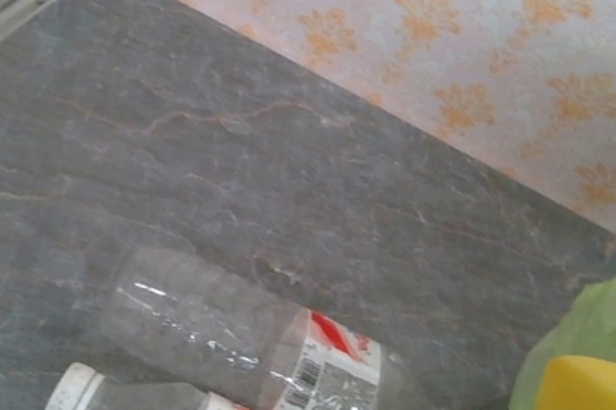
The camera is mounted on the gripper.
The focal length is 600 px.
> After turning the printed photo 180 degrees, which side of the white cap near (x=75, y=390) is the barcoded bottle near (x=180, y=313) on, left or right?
Left.
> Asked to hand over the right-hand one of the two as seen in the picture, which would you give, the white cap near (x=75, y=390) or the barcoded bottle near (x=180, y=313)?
The barcoded bottle.
